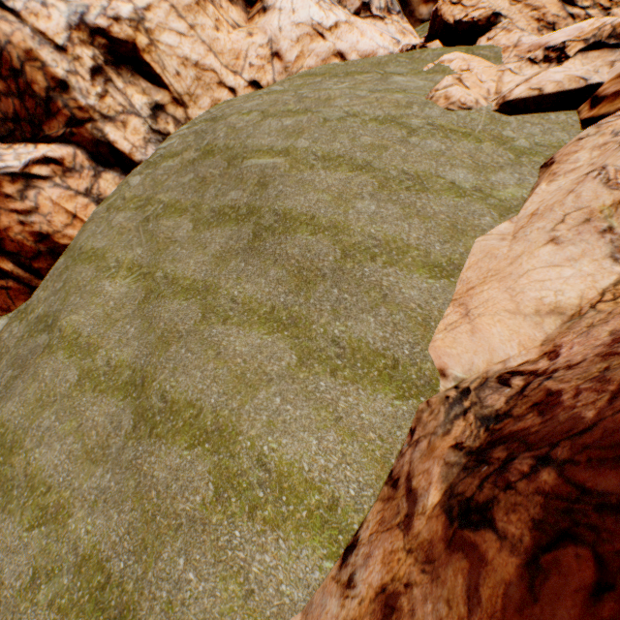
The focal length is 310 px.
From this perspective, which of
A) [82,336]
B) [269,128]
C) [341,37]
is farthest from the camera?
[341,37]

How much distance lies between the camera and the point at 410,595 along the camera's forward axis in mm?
3377

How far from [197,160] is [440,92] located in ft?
34.5

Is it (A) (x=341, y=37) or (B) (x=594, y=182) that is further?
(A) (x=341, y=37)

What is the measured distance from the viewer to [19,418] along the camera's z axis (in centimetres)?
899

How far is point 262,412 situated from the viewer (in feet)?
21.1

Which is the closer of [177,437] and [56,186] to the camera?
[177,437]

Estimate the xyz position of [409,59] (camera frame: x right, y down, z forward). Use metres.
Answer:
(5.28, -13.30, 16.47)

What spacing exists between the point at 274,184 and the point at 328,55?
16.0 meters

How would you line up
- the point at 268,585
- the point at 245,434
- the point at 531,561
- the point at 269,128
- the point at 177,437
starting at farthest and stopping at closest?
the point at 269,128 → the point at 177,437 → the point at 245,434 → the point at 268,585 → the point at 531,561

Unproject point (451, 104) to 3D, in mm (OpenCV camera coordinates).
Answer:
(5358, -7772, 11703)

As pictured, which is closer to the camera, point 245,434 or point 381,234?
point 245,434

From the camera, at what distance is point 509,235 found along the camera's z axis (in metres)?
7.72

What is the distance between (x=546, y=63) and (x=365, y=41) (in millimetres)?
13370

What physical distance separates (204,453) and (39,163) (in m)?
17.9

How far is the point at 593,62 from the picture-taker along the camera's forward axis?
11070 millimetres

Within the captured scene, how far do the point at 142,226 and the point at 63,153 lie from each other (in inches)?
293

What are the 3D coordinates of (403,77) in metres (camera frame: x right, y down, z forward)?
(4.49, -11.14, 14.89)

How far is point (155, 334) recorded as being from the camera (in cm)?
895

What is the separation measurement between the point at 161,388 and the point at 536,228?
9.52 meters

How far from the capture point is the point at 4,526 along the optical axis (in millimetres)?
7125

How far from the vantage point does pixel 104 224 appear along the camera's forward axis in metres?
14.1

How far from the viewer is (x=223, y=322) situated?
8.34 metres
